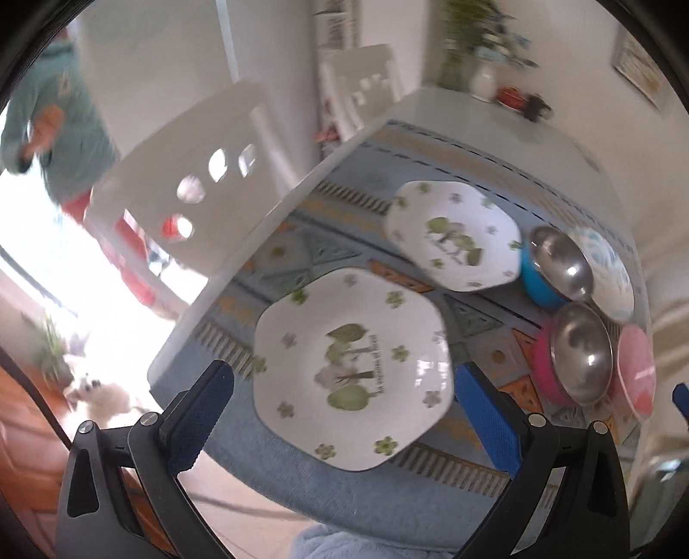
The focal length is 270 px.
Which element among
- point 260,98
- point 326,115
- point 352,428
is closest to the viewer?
point 352,428

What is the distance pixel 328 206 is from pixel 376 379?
0.242 m

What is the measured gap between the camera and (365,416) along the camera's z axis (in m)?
0.227

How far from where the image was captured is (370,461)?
0.186 meters

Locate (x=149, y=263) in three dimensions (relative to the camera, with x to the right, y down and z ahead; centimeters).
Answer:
(-26.0, -3.1, 28.9)

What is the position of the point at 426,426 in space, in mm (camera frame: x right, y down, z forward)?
(73, 121, 198)

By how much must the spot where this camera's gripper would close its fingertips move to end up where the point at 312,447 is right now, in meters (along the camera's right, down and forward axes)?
(-0.026, 0.105, 0.069)

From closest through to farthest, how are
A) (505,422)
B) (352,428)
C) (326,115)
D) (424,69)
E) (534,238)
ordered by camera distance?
(505,422)
(352,428)
(534,238)
(424,69)
(326,115)

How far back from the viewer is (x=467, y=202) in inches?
13.62

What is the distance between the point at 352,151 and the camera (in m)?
0.440

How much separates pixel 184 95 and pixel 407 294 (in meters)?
0.818

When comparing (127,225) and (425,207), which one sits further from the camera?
(425,207)

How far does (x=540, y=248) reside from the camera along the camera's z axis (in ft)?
0.894

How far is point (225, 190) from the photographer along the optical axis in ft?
1.212

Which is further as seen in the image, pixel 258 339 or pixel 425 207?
pixel 425 207

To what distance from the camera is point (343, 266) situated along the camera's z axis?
31.4 cm

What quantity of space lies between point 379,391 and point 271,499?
0.157m

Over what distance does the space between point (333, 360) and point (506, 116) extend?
0.902 metres

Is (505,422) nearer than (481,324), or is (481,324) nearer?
(505,422)

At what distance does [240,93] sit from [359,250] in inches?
12.25

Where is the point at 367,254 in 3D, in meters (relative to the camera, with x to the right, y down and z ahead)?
(0.032, -0.039, 0.323)

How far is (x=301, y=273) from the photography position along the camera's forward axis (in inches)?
12.24

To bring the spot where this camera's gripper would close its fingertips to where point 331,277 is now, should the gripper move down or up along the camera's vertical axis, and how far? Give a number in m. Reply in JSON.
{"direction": "up", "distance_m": 0.043}

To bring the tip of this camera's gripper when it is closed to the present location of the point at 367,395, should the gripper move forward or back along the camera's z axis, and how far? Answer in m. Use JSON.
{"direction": "forward", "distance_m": 0.108}

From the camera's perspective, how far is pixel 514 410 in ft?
0.220

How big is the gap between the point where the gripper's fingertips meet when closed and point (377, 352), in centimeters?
13.6

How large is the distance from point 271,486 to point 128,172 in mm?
378
